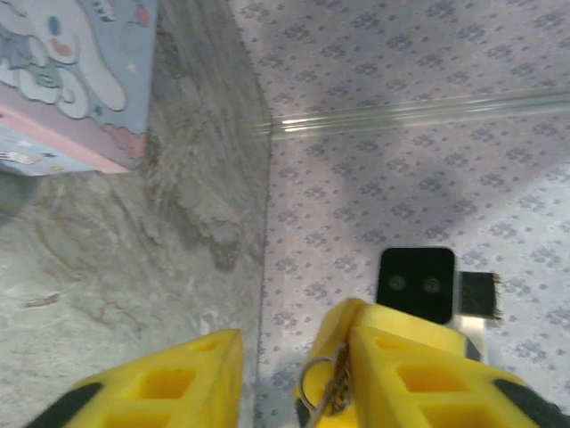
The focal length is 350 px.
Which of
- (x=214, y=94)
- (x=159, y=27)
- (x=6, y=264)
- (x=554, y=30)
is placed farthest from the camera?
(x=554, y=30)

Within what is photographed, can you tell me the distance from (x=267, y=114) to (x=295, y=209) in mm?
227

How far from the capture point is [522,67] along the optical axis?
0.720m

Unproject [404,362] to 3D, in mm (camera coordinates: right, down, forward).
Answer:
(23, 30, 70)

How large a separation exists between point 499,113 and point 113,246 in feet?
2.815

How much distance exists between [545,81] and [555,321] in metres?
0.505

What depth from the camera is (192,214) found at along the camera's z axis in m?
0.415

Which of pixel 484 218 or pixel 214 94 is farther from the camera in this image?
pixel 484 218

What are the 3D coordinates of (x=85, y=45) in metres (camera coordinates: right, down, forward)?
(-0.095, -0.078, 0.160)

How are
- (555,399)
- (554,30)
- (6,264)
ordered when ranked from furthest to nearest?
(554,30) > (555,399) > (6,264)

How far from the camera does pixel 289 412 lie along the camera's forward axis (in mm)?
661

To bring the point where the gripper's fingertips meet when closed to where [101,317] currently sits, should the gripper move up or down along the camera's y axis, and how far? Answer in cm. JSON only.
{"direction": "down", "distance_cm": 4.3}

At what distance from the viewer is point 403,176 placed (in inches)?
31.45

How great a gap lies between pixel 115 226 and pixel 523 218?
755mm

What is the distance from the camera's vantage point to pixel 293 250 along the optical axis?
787 millimetres

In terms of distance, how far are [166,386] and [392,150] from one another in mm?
824

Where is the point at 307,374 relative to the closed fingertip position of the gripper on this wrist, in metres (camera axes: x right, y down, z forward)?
(0.004, 0.013, 0.013)

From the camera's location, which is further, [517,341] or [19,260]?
[517,341]

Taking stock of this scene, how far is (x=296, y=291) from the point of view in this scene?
2.457 feet

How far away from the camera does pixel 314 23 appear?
644 millimetres

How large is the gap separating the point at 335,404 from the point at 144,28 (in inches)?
8.72

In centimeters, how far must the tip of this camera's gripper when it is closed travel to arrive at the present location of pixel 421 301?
11.1

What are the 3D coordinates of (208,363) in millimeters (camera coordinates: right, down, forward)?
(-16, 30, 71)

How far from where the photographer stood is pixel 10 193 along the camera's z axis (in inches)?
7.78

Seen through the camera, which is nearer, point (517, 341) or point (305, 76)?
point (517, 341)

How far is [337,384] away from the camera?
99mm

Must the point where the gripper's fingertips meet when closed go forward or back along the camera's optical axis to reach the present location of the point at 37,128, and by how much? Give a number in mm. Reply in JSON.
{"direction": "forward", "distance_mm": 42}
